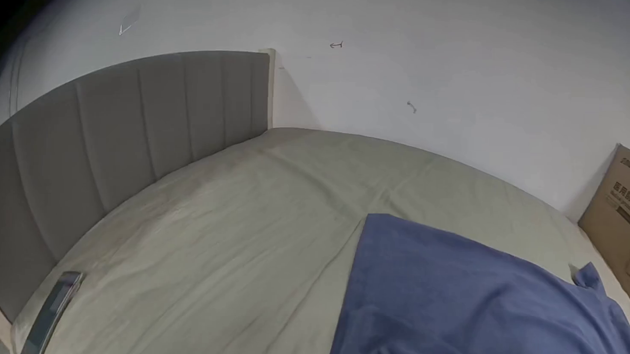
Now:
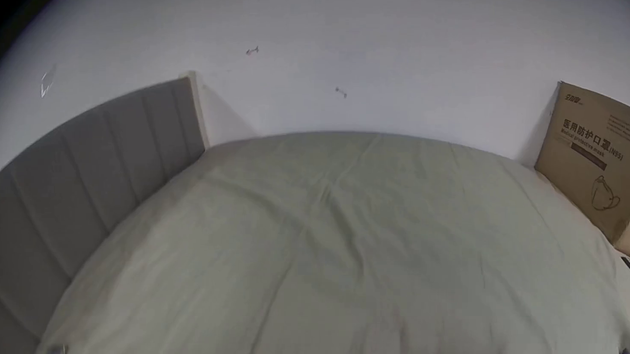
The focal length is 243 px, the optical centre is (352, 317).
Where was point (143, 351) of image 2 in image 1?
[166, 295]
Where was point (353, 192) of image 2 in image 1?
[410, 202]
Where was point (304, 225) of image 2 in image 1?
[360, 219]
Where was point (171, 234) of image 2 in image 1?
[222, 194]
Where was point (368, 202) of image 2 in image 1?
[423, 214]
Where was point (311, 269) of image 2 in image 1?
[361, 260]
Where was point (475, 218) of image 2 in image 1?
[520, 255]
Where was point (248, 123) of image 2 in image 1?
[315, 114]
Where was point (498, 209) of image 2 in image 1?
[542, 252]
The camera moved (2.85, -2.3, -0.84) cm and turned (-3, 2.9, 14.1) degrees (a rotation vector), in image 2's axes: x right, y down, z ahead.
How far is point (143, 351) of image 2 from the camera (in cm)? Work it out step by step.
In image 1: (166, 295)
Lens distortion: too large to triangulate
Depth by eye ≈ 21.3 cm
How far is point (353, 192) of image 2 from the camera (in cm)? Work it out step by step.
In image 1: (410, 202)
Lens distortion: too large to triangulate
Depth by eye ≈ 41.7 cm
